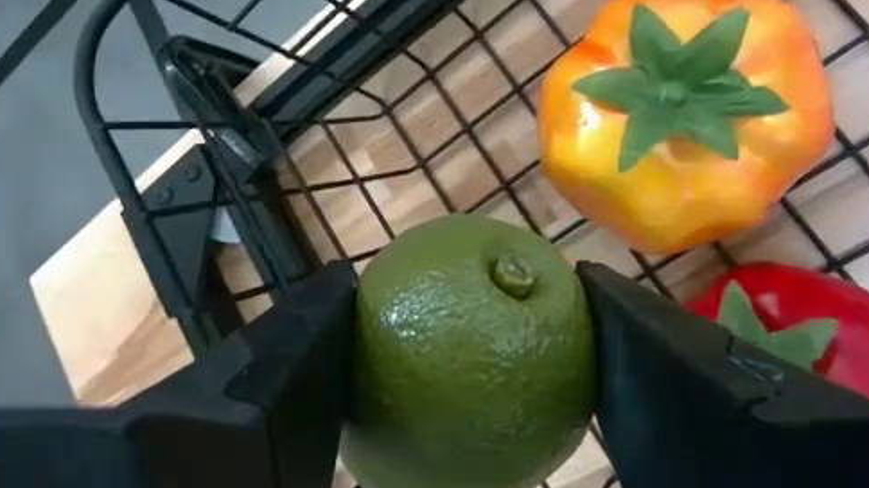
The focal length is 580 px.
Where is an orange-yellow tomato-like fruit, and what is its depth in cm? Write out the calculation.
Position in the image: (677, 110)
Edge pixels: (587, 216), (784, 2)
Size in pixels = sqrt((784 - 587)^2 + (216 - 2)^2) = 291 px
Physical size: about 7.5 cm
Distance from the camera = focal length * physical size / size in pixels = 580 * 7.5 / 291 = 14.9 cm
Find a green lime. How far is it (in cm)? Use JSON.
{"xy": [474, 350], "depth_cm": 8.2}
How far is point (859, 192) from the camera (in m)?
0.186
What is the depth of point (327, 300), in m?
0.087
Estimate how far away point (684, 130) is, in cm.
14.4
